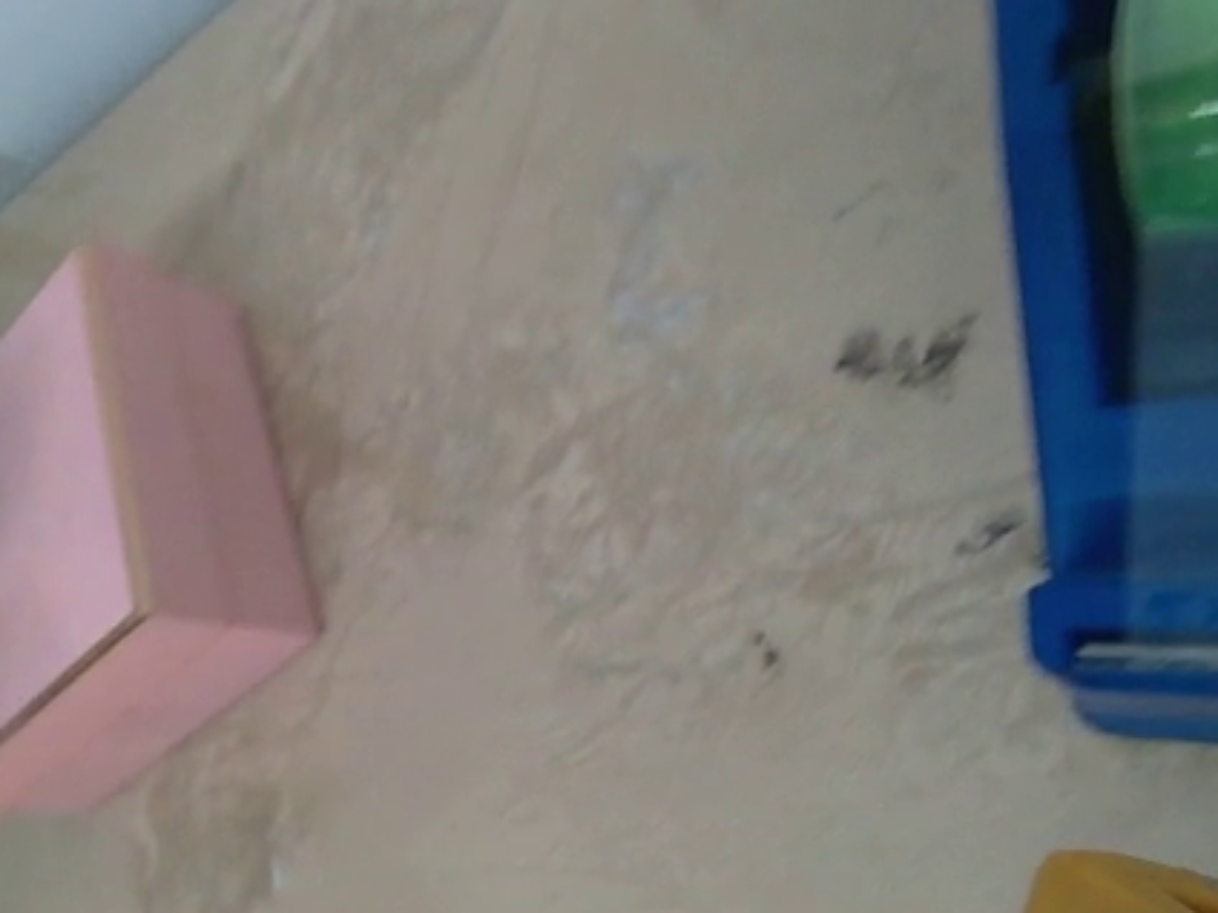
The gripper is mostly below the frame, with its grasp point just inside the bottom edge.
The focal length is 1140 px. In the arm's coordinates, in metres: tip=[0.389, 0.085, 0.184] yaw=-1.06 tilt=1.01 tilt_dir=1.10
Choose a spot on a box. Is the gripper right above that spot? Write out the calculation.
Box: pixel (113, 587)
Going straight down, the gripper lands at: (1052, 877)
Error right in the picture ≈ -0.218 m
Error up in the picture ≈ 0.079 m
Picture right, in the arm's axes = (cos(yaw), sin(yaw)) = (cos(-1.06), sin(-1.06)) = (0.489, -0.872)
Picture up, in the arm's axes = (-sin(yaw), cos(yaw)) = (0.872, 0.489)
Move = error right × picture right + error up × picture up = -0.218 × (0.489, -0.872) + 0.079 × (0.872, 0.489) = (-0.038, 0.229) m
Goal = tip + move = (0.389, 0.085) + (-0.038, 0.229) = (0.351, 0.314) m
Distance to move = √((-0.038)² + 0.229²) = 0.232 m
Lined up (within 0.02 m)? 0.232 ≥ 0.02, so no
